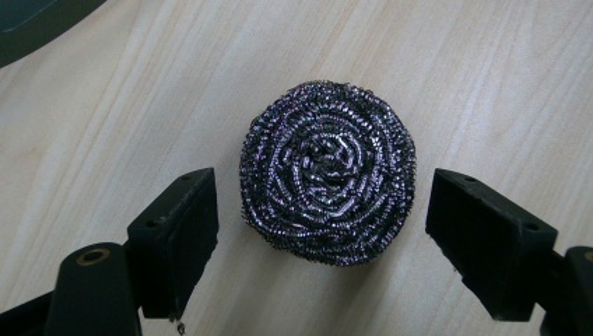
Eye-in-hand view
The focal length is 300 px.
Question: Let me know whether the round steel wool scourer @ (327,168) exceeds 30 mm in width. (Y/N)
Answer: Y

